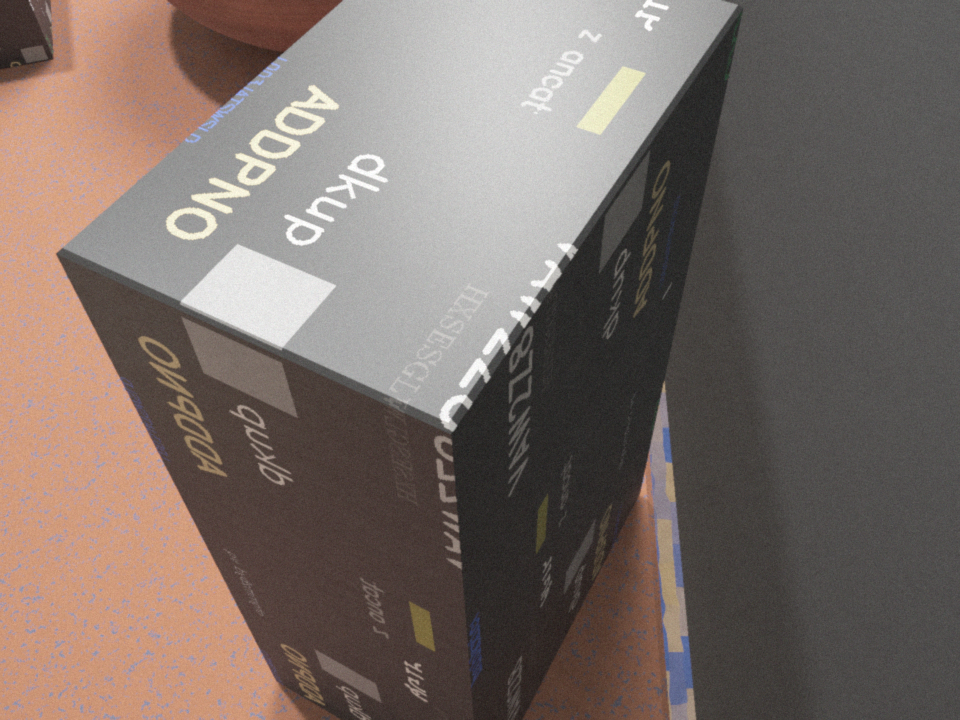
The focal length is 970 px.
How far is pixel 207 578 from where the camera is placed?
0.27 metres

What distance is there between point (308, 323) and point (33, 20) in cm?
36.7

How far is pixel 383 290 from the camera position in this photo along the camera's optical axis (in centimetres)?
12.3

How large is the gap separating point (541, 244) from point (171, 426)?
6.9cm

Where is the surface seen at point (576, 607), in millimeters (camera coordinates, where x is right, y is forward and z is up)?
(26, 257, -66)

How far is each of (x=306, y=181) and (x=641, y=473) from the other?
163 millimetres

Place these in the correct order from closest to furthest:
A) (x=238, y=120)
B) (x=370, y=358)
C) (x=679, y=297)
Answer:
(x=370, y=358) < (x=238, y=120) < (x=679, y=297)

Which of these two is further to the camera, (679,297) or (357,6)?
(679,297)

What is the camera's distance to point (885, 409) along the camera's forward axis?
0.51 metres

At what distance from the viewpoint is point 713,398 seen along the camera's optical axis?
3.166 ft

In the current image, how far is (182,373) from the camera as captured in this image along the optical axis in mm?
137

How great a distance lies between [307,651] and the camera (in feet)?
0.70

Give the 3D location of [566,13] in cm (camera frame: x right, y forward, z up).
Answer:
(1.4, 16.1, 5.7)

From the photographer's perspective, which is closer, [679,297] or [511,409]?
[511,409]

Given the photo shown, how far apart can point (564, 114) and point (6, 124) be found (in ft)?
1.11

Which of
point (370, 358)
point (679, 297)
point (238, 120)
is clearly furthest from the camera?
point (679, 297)

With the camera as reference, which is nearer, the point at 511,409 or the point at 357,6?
the point at 511,409

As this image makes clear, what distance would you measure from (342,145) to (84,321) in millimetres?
226

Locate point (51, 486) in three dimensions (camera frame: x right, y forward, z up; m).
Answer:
(-0.130, 0.293, -0.038)

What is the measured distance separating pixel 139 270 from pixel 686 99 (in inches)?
3.35

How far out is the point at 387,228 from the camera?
130 millimetres

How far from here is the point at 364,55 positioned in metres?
0.15

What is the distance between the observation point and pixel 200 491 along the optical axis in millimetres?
171
